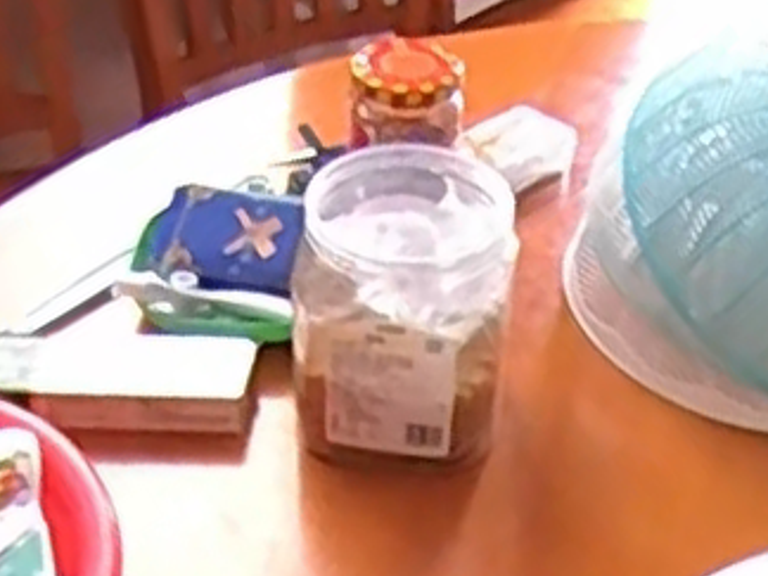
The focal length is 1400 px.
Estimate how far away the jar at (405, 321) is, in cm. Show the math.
Opposite edges: (405, 143), (405, 458)
Physical size ~ 16.3 cm
Apparent size = 458 - 143 = 315 px
Distance from the camera = focal length * physical size / apparent size = 1400 * 16.3 / 315 = 72.4 cm
